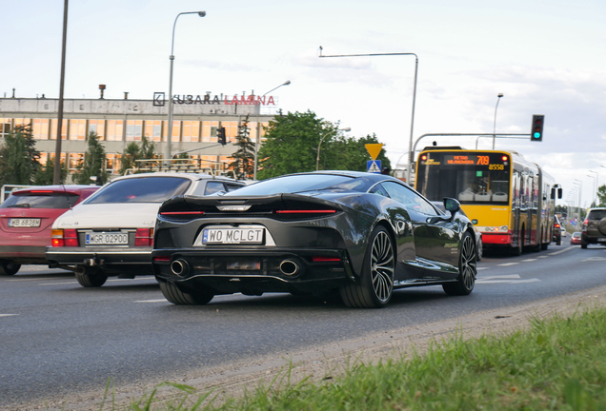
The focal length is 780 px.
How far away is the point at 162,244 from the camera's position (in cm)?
717

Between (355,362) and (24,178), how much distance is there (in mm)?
78488

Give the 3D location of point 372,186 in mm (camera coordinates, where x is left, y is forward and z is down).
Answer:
(-673, 7637, -181)

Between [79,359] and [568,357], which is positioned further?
[79,359]

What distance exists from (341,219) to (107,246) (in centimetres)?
414

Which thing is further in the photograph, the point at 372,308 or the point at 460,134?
the point at 460,134

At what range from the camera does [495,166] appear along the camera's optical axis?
2272 cm

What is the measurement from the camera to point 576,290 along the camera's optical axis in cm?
1042

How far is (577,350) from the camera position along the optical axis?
3982 millimetres

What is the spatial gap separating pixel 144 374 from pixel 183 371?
0.21 metres

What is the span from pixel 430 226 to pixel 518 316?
208 cm

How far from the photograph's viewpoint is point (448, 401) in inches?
112

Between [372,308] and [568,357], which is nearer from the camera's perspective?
[568,357]

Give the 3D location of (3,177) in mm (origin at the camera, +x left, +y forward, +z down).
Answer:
(28457, 74438, -2669)

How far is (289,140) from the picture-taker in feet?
244

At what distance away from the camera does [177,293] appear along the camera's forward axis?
7.68 metres

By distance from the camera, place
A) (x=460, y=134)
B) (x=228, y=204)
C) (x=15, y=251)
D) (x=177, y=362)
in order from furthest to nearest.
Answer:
(x=460, y=134)
(x=15, y=251)
(x=228, y=204)
(x=177, y=362)

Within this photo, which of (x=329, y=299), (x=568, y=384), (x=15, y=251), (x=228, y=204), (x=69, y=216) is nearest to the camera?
(x=568, y=384)

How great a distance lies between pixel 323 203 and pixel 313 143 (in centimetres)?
6789

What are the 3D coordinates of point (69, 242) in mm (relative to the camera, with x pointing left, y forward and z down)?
(2956, 9906, 464)

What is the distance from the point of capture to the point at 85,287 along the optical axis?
10531mm

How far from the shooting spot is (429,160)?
2334 centimetres

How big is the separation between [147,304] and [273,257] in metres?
1.92
